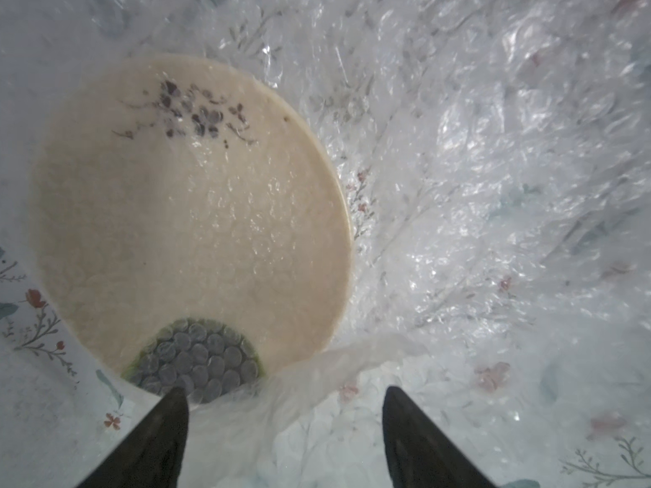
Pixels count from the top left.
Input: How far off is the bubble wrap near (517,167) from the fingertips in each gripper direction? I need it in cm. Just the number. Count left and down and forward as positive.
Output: [-9.4, -6.1, +5.4]
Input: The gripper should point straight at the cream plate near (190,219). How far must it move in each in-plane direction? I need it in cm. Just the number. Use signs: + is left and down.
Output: [+4.9, -3.5]
